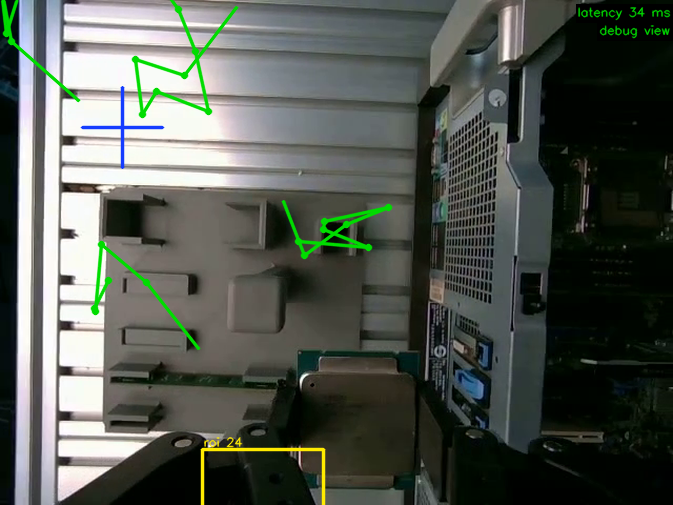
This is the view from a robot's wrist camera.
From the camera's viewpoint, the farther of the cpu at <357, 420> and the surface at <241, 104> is the surface at <241, 104>.
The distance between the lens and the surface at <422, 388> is 149 mm.
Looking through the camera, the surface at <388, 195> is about 361 mm away.
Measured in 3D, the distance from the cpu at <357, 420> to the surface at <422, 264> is 213 mm.
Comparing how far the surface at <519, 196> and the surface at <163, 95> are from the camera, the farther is the surface at <163, 95>.
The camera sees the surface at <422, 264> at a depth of 346 mm.
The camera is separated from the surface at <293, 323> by 358 mm.
